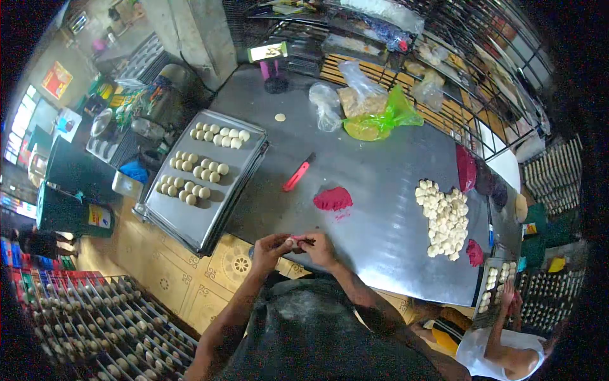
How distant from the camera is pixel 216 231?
0.615m

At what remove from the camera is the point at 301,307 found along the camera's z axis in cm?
37.8

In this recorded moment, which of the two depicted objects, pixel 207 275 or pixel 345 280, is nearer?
pixel 345 280

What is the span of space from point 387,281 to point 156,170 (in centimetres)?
108.4

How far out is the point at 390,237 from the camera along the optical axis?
2.138 feet

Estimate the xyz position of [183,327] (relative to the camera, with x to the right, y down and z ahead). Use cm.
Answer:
(-95.5, 113.0, 114.8)

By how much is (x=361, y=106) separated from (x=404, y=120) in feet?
0.618

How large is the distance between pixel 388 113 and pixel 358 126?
0.148 m

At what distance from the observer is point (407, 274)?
24.08 inches

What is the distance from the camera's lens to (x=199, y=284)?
1306mm

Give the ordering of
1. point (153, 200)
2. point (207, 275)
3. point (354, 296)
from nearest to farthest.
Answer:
point (354, 296) → point (153, 200) → point (207, 275)

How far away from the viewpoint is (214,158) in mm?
641

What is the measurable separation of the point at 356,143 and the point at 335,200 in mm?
248

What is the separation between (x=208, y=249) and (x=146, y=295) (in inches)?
57.29

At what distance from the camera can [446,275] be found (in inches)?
23.17

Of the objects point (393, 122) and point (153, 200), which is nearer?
point (153, 200)

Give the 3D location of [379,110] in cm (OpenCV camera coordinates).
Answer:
(34.1, -34.3, 69.7)

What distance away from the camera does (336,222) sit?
2.189 ft

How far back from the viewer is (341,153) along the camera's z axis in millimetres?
725

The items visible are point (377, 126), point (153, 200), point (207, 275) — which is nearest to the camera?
point (153, 200)

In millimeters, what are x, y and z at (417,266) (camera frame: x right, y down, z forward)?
(474, 282, 617)

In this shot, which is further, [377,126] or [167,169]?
[377,126]

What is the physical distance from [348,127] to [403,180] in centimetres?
30.1
